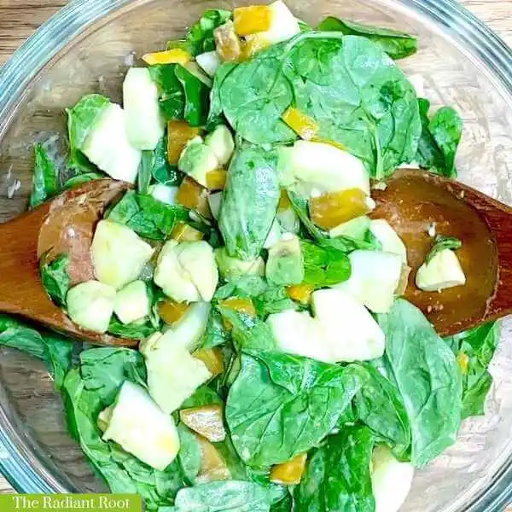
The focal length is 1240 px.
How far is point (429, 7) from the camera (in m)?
0.513
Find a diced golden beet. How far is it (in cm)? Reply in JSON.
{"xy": [338, 207], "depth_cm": 48.1}
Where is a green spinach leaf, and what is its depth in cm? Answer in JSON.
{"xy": [423, 379], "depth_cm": 48.8}
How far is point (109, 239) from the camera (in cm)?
48.3
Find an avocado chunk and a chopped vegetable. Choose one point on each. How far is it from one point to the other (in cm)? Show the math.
Avocado chunk: at (142, 427), depth ~ 47.5 cm
Chopped vegetable: at (206, 421), depth ~ 48.5 cm
Offset across the image ~ 2.4 cm
Depth offset = 48.5 - 47.5 = 1.0 cm
Straight-line distance = sqrt(offset across the image**2 + depth offset**2) = sqrt(2.4**2 + 1.0**2) = 2.6 cm
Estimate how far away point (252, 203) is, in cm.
45.7
